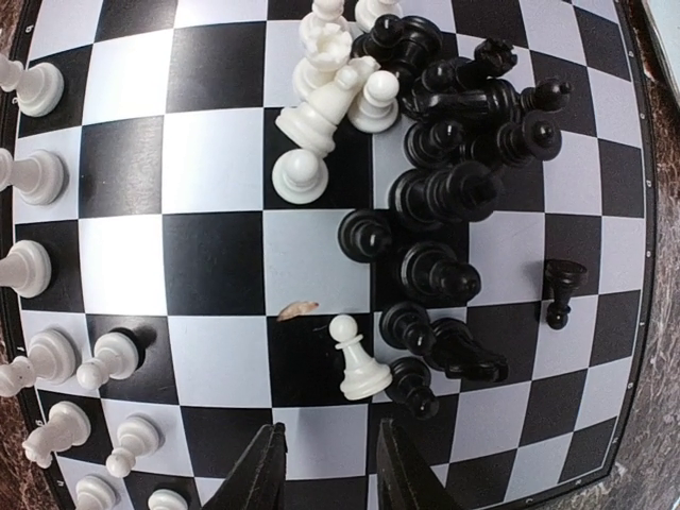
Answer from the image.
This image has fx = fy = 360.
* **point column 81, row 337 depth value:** 10.3 cm.
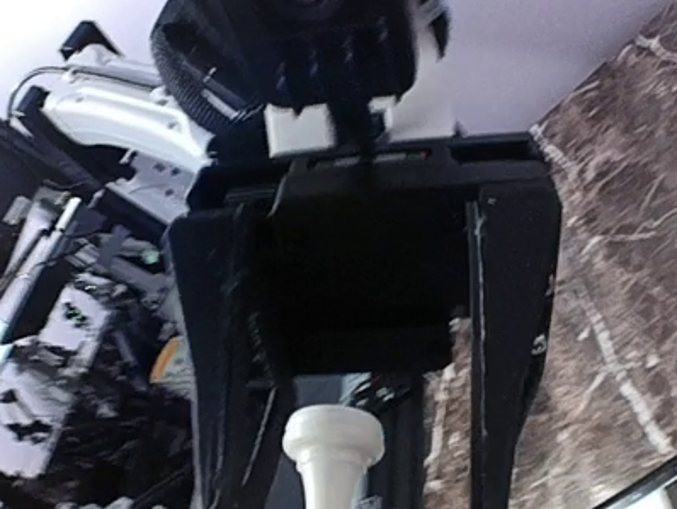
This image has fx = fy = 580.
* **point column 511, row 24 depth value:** 60.7 cm.
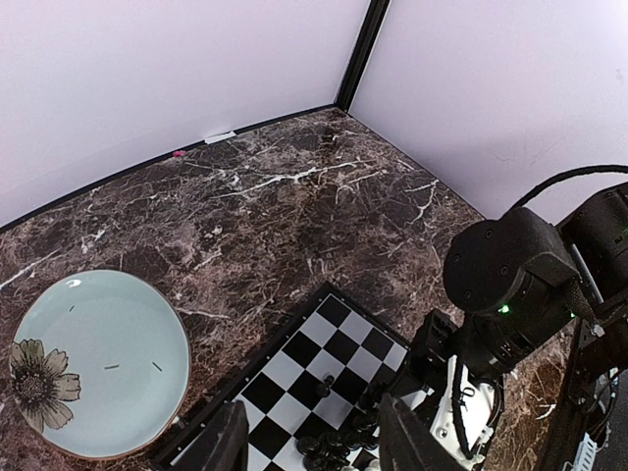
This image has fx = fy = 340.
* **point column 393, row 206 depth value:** 55.9 cm.
